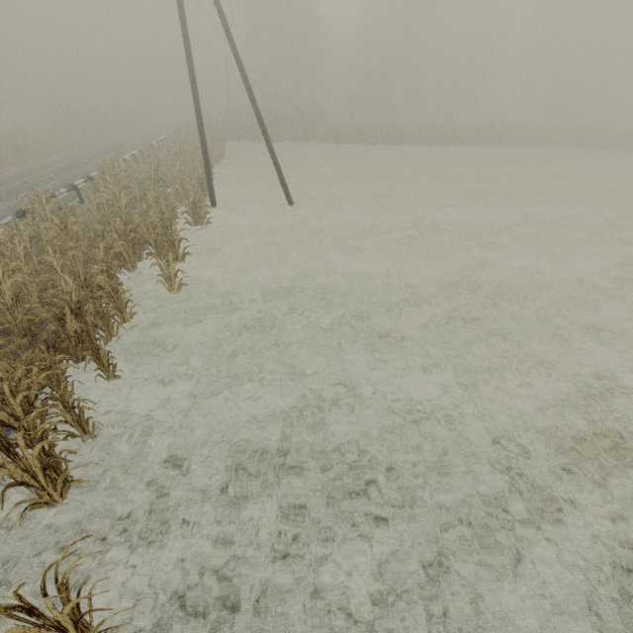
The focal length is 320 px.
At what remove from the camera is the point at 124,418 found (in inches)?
226

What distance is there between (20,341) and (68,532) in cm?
429

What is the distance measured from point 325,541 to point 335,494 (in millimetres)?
632

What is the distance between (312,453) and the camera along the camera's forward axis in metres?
5.22

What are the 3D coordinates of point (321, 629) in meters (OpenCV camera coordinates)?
(0.06, 3.46, 3.50)

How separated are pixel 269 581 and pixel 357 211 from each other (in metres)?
15.3

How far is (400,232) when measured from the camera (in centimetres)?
1365

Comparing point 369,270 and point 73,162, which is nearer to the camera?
point 369,270

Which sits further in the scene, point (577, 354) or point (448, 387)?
point (577, 354)

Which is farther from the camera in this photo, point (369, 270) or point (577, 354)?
point (369, 270)

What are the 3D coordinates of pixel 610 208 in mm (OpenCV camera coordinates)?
(14962, -5507, 16094)

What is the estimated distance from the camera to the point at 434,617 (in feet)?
11.8

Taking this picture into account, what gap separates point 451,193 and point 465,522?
1849 cm

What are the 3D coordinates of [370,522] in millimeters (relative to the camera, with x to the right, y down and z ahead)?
(746, 2856, 4383)

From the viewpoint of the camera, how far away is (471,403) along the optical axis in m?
6.13

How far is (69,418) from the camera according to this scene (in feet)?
15.5

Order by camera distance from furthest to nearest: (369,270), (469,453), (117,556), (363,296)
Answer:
1. (369,270)
2. (363,296)
3. (469,453)
4. (117,556)

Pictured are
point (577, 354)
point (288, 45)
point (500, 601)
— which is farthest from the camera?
point (288, 45)

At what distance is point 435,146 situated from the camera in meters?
33.0

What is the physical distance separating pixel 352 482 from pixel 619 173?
29.8 meters
